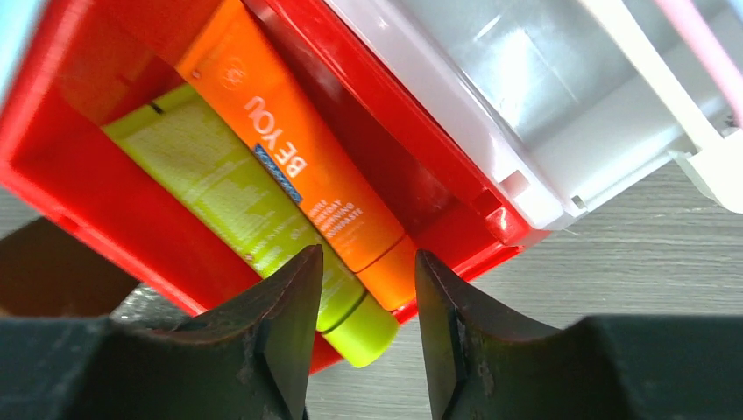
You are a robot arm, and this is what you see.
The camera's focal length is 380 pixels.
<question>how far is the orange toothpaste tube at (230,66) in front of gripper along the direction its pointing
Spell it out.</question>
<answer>three inches</answer>
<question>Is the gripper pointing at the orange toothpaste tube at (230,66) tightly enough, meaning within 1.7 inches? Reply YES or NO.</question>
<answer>NO</answer>
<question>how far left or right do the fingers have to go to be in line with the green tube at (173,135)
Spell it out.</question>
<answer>three inches left</answer>
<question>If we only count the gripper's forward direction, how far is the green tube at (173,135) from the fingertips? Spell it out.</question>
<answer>two inches</answer>
